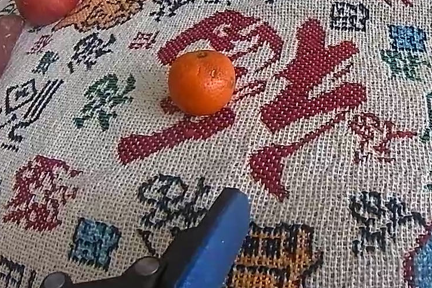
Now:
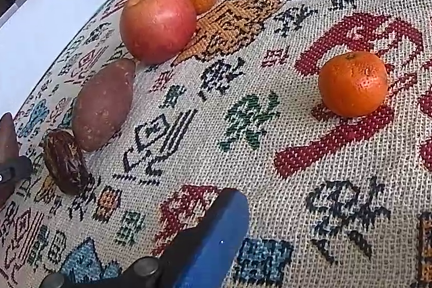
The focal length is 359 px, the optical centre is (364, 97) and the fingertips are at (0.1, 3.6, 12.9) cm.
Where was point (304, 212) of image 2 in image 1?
[135, 201]
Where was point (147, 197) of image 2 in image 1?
[6, 162]
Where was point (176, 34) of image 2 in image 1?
out of view
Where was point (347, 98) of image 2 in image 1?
[190, 95]
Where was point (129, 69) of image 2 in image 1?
[14, 26]
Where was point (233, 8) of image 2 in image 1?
out of view
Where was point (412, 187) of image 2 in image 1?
[235, 194]
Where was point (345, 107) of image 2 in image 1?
[187, 104]
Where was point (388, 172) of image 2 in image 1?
[216, 175]
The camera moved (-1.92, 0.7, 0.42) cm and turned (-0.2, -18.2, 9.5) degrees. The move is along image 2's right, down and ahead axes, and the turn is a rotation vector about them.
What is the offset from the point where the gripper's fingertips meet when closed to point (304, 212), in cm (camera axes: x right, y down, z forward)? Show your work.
Same point in image 1: (135, 201)
Lens distortion: too large to triangulate
Depth ≈ 13.7 cm
Right of the camera ≈ -2.4 cm
Down from the camera ≈ 4.6 cm
From the fingertips = (right, down, depth) − fingertips = (-2.4, 4.6, 13.7) − (0.1, 3.6, 12.9) = (-2.5, 1.0, 0.8) cm
Would the fingertips close on that exact spot? maybe
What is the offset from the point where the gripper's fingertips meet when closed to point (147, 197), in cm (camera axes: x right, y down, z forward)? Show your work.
Same point in image 1: (6, 162)
Lens distortion: too large to triangulate
Depth ≈ 16.1 cm
Right of the camera ≈ -11.6 cm
Down from the camera ≈ 5.4 cm
From the fingertips = (right, down, depth) − fingertips = (-11.6, 5.4, 16.1) − (0.1, 3.6, 12.9) = (-11.7, 1.8, 3.2) cm
Would the fingertips close on that exact spot? no
